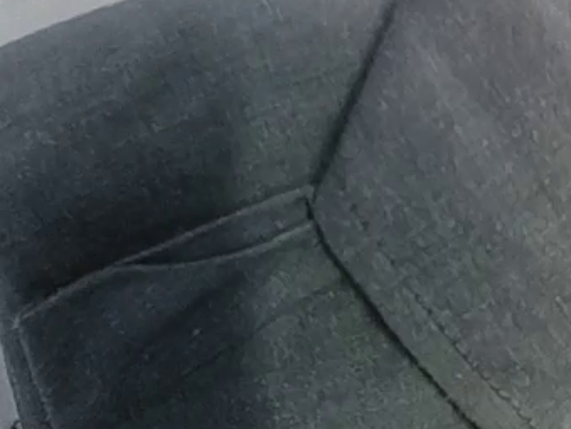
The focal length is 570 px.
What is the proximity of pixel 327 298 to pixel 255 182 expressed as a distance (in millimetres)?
21

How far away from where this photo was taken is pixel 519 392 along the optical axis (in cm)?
8.2

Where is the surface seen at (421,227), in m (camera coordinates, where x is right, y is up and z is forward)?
(0.020, -0.002, 0.080)

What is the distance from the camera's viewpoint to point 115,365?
0.083m

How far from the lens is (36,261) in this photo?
0.262ft

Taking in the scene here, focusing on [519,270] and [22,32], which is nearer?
[519,270]

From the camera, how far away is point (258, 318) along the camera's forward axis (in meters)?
0.085

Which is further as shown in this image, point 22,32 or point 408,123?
point 22,32

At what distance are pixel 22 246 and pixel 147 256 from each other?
0.063ft

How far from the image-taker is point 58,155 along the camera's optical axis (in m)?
0.076

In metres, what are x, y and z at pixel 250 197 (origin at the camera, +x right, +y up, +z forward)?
(-0.005, 0.003, 0.085)

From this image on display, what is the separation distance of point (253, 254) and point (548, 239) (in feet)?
0.143

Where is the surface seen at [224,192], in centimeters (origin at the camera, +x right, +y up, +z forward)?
(-0.9, 0.3, 8.4)

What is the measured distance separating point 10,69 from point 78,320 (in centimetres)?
3.9

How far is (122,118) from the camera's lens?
3.06 inches

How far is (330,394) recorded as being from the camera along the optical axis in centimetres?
8.5

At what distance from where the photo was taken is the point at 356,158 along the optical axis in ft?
0.267

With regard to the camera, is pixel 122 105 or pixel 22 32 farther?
pixel 22 32

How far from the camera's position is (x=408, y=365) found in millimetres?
85

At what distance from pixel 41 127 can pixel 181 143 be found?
0.81 inches

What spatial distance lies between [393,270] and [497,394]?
2.7 cm
